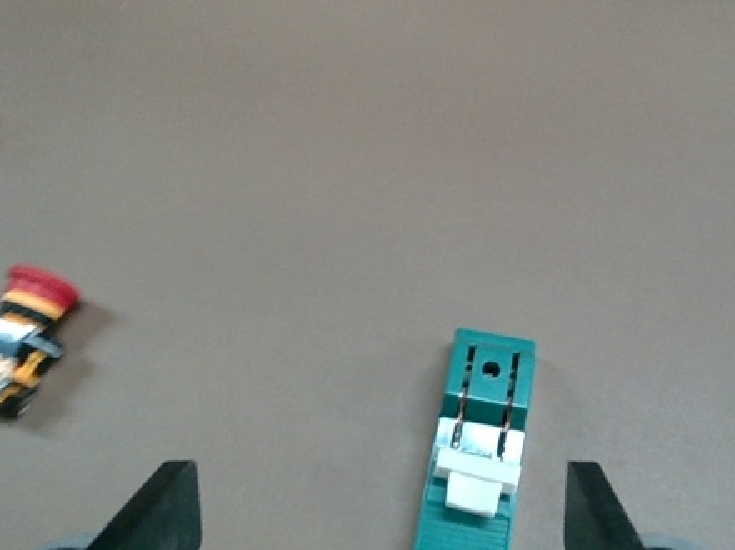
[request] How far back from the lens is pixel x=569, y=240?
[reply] Depth: 388 millimeters.
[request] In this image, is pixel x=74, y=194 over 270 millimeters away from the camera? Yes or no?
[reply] Yes.
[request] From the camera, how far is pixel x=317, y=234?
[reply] Close to 407 millimeters.
